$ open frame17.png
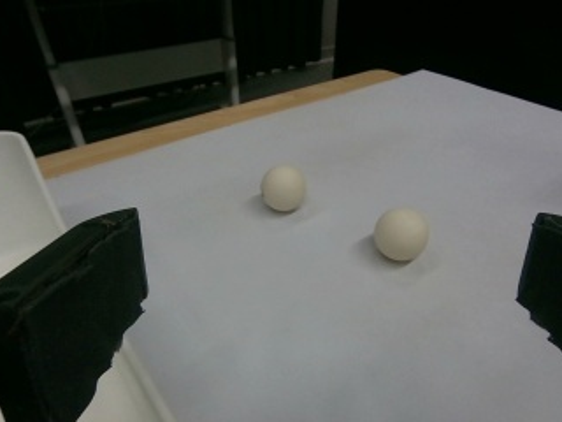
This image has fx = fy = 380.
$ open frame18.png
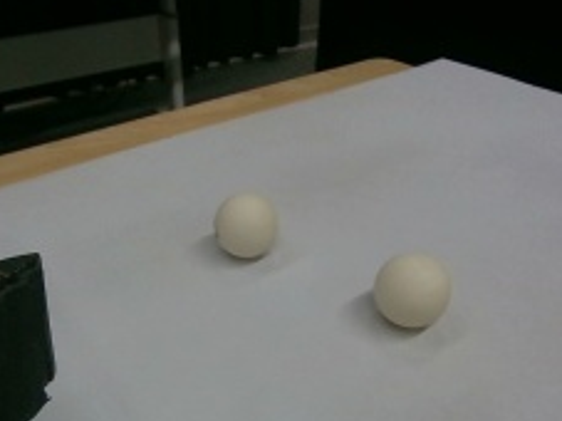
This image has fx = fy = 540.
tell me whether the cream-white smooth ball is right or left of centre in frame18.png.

Right.

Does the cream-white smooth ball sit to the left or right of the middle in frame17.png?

Right.

